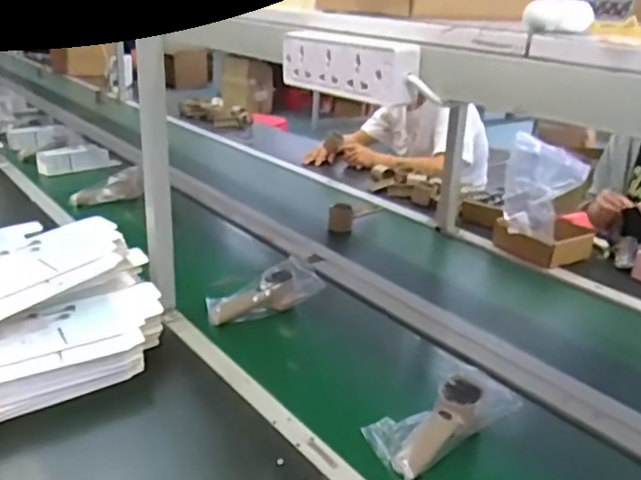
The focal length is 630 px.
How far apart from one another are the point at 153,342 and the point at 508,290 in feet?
2.537

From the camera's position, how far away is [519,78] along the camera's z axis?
1.494 feet

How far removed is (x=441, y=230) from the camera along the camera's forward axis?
1.451m

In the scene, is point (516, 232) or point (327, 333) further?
point (516, 232)

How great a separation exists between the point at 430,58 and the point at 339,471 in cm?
47.2

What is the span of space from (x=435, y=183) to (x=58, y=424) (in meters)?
1.093

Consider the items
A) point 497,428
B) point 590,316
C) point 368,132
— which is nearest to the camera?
point 497,428

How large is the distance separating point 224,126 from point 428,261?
126.2 cm

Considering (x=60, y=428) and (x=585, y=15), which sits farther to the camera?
(x=60, y=428)

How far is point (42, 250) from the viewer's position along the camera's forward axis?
37.12 inches

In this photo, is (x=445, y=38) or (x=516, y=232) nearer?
(x=445, y=38)

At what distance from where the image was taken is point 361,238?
5.001ft

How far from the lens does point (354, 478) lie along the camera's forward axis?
0.716 meters

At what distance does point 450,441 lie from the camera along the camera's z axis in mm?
768

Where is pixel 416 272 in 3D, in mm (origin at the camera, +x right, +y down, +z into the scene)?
(214, 73, 1394)

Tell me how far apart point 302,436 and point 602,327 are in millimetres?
681

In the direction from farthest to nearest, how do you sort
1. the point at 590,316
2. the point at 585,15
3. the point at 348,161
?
the point at 348,161
the point at 590,316
the point at 585,15

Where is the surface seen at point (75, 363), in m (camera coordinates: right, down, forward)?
(-0.320, 0.161, 0.818)

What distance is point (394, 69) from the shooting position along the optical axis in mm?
518

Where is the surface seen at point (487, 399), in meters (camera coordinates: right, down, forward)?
(0.204, 0.195, 0.767)

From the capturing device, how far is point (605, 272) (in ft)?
4.213

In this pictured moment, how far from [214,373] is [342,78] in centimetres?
49.0

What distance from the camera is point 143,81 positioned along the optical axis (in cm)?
91.0
